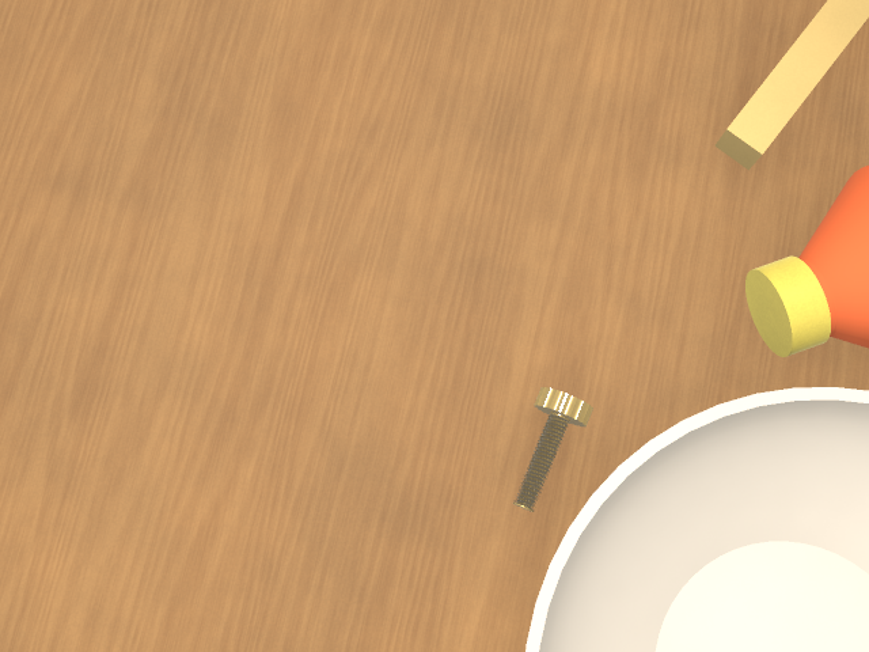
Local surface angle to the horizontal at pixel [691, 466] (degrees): 48°
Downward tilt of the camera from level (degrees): 79°
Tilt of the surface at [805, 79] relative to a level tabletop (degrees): 0°
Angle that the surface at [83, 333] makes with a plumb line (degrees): 90°
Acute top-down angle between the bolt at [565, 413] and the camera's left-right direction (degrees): 67°
